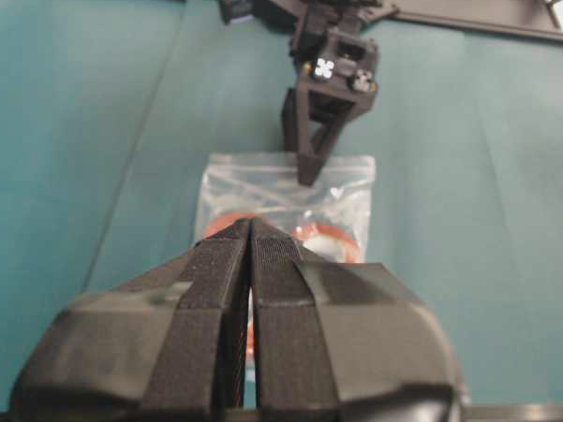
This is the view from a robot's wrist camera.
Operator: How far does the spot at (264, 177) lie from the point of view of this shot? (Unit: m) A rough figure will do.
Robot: 0.52
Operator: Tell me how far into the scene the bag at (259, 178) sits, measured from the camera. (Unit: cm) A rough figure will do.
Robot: 52
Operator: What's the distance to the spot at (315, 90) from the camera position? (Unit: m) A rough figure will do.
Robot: 0.44
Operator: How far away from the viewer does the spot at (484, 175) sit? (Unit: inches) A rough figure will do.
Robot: 22
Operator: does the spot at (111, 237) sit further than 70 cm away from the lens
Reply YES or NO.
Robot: NO
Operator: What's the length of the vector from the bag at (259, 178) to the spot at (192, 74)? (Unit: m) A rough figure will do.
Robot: 0.18
